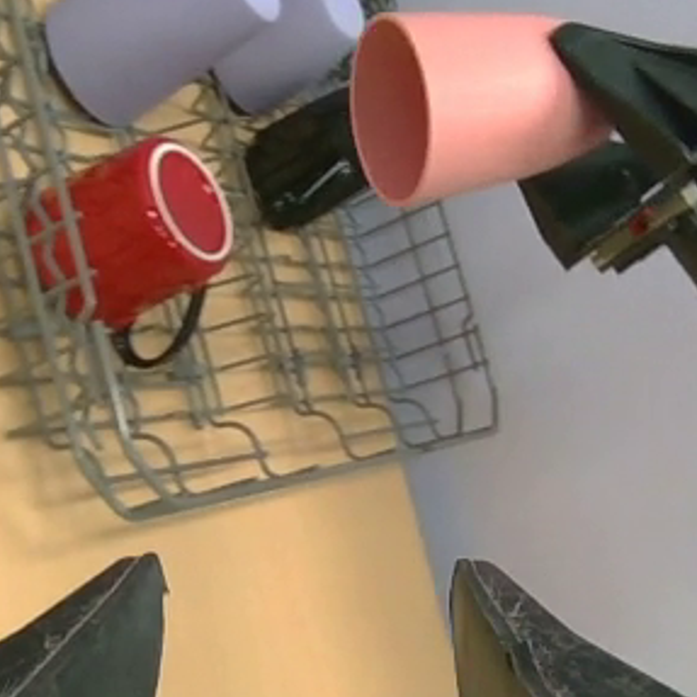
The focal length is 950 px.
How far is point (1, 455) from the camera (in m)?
0.505
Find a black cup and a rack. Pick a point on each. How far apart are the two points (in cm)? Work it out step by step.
Black cup: pixel (309, 156), depth ≈ 71.7 cm
Rack: pixel (265, 472), depth ≈ 62.4 cm
Difference in the image plane ≈ 24.0 cm
Depth difference = 71.7 − 62.4 = 9.3 cm
Total distance = √(difference in the image plane² + depth difference²) = √(24.0² + 9.3²) = 25.7 cm
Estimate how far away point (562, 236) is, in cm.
46.4
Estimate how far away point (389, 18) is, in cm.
38.6
